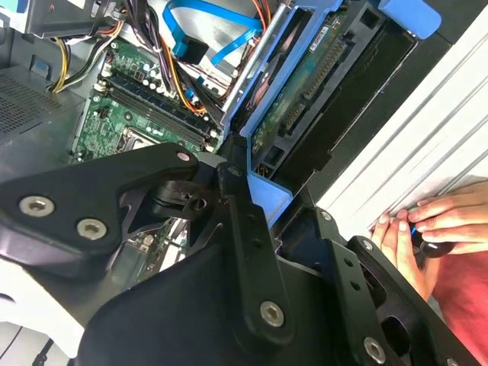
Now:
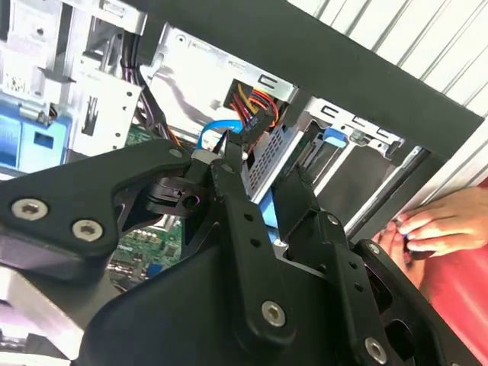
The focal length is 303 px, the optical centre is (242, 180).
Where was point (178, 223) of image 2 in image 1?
hidden
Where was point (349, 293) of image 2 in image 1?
on the gripper
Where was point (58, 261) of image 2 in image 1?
on the gripper
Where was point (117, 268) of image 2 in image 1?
hidden
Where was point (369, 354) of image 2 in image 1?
on the gripper
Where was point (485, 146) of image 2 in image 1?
out of view
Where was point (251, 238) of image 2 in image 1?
on the gripper
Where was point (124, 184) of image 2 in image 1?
on the gripper
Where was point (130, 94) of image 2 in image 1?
out of view
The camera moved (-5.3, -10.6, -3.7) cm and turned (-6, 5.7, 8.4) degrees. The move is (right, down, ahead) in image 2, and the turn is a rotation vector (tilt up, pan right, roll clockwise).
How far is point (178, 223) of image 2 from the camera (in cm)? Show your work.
Same point in image 1: hidden, so can't triangulate
Depth by eye ≈ 44.2 cm
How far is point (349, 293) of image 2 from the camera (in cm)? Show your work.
Same point in image 1: it moves with the camera, so can't triangulate
Depth by eye ≈ 8.2 cm
